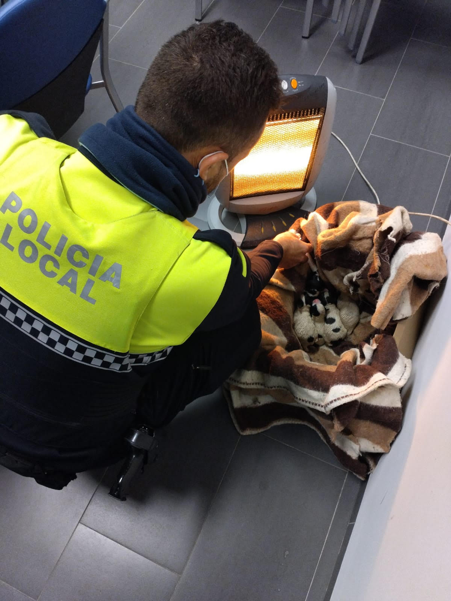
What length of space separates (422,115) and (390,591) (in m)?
1.78

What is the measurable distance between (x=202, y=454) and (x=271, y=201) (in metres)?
0.79

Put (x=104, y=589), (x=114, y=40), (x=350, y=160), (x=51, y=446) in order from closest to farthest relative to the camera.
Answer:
1. (x=51, y=446)
2. (x=104, y=589)
3. (x=350, y=160)
4. (x=114, y=40)

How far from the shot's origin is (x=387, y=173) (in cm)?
187

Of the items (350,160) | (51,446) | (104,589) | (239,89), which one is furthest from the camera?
(350,160)

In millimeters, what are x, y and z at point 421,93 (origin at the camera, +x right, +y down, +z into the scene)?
(815, -857, 2062)

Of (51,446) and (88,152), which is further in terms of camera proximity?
(51,446)

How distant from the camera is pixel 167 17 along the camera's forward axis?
2338mm

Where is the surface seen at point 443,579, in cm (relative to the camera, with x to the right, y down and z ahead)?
(30, 39, 69)

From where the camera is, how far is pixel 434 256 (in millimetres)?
1272

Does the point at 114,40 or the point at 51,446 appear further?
the point at 114,40

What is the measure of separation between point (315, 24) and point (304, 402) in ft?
5.91

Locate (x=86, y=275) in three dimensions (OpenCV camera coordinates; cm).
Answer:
(-22, -4, 78)

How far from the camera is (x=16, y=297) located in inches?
31.6

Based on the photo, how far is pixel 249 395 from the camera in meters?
1.42

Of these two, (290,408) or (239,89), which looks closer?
(239,89)

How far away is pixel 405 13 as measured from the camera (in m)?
2.32

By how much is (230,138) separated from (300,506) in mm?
984

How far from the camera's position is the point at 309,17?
2.14 meters

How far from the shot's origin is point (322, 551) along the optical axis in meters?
1.29

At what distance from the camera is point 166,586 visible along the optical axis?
1.26 meters

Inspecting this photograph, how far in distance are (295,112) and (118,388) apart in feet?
2.66

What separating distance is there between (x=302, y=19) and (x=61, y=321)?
209cm
